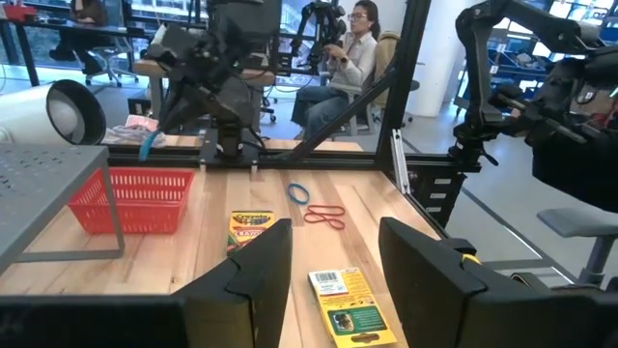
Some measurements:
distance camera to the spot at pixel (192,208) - 534 mm
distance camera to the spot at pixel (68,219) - 467 mm
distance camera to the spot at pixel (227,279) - 63 mm
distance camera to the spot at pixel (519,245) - 2086 mm
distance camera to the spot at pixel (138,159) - 637 mm
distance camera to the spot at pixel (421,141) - 3408 mm
